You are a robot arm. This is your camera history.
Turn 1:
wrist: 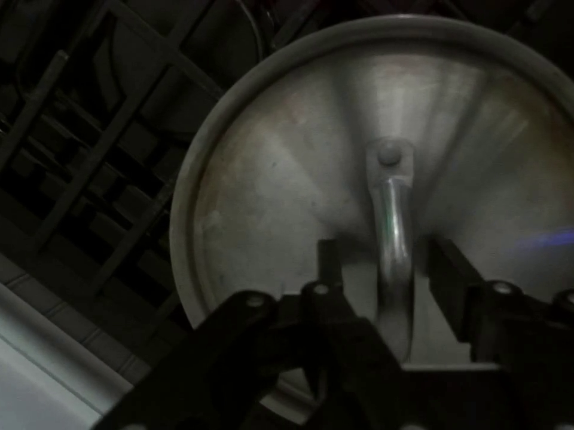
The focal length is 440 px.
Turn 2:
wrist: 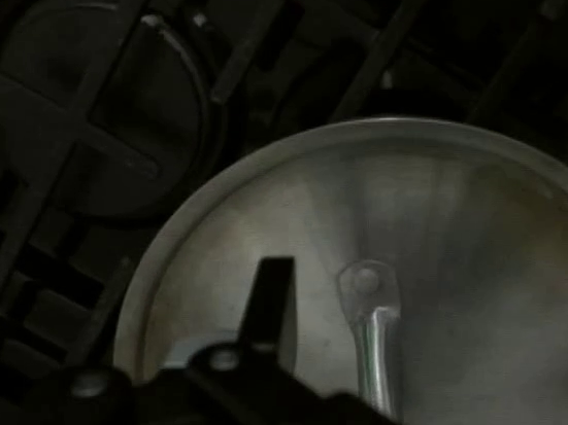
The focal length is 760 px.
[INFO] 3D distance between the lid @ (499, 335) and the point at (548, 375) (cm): 2.1
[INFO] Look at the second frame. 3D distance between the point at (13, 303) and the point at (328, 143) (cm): 25.4
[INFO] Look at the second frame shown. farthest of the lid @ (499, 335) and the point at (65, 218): point at (65, 218)
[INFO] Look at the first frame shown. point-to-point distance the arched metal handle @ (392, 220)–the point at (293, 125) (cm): 5.5
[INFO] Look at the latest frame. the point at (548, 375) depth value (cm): 23.9
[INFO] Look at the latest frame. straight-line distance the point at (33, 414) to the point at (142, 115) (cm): 28.5
